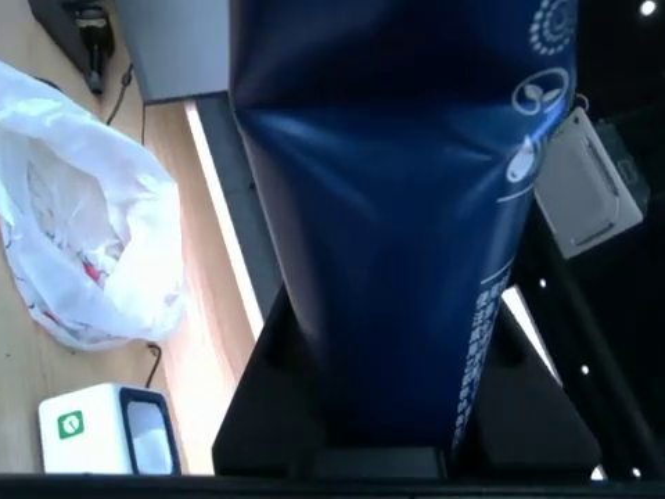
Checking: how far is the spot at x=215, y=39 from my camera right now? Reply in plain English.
79.1 cm.
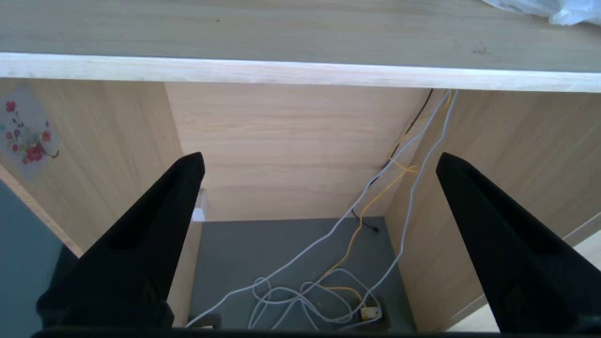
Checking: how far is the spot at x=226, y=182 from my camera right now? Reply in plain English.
101.2 cm.
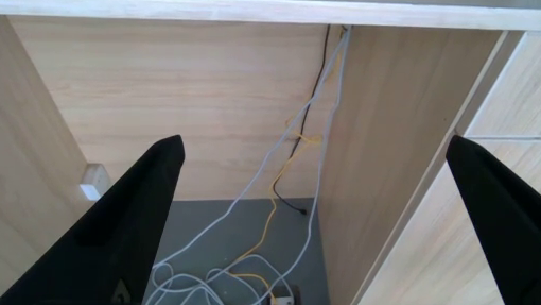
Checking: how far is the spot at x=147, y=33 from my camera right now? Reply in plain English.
80.4 cm.
